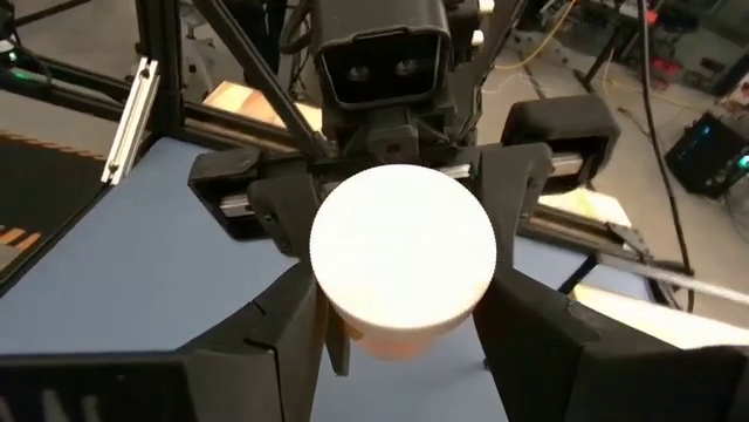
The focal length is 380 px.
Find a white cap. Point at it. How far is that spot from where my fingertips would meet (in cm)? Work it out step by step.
Where the fingertips would meet: pixel (409, 275), depth ≈ 10.9 cm
White cap: pixel (404, 245), depth ≈ 9.0 cm
Ahead = object depth − fingertip depth = 9.0 − 10.9 = -1.9 cm
Right of the fingertips ≈ -0.3 cm
Down from the fingertips ≈ -1.0 cm
Distance = √(ahead² + right² + down²) = √((-1.9)² + (-0.3)² + (-1.0)²) = 2.2 cm
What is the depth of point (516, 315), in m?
0.08
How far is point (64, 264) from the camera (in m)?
0.35
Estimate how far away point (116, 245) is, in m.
0.38
